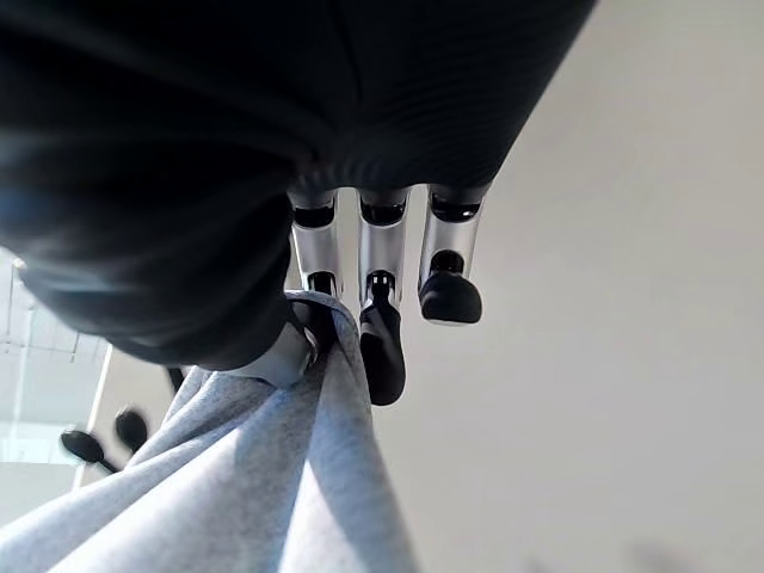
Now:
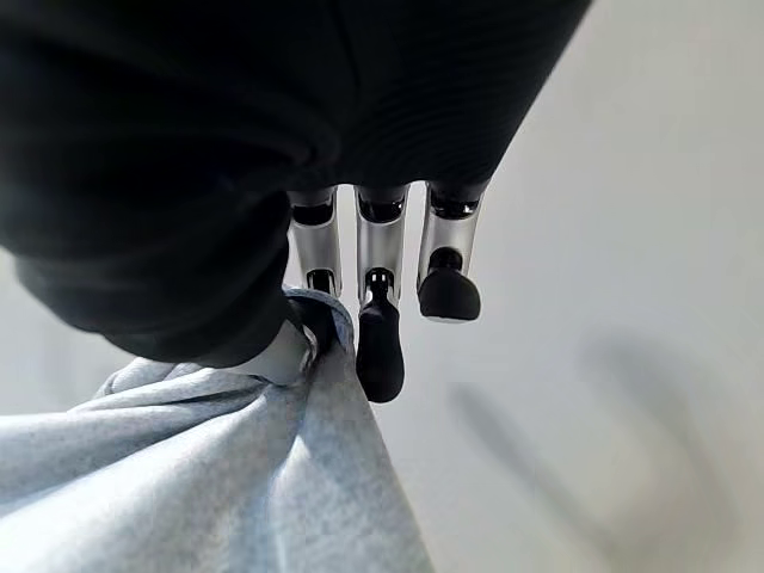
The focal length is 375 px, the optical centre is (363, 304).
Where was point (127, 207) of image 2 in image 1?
on the gripper
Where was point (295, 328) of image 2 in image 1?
on the gripper
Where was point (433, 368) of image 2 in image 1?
[496, 517]
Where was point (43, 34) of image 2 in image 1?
on the gripper
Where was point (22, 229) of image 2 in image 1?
on the gripper
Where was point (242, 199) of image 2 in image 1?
on the gripper
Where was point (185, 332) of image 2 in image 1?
on the gripper
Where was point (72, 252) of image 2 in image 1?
on the gripper
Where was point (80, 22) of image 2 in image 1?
on the gripper
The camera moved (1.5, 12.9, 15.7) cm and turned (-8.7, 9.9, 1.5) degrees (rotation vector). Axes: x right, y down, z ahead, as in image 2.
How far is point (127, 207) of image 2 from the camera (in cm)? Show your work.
Match in image 1: it moves with the camera, so can't triangulate
Depth by eye ≈ 4.8 cm
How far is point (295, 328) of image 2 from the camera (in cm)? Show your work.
Match in image 1: it moves with the camera, so can't triangulate
Depth by eye ≈ 10.7 cm
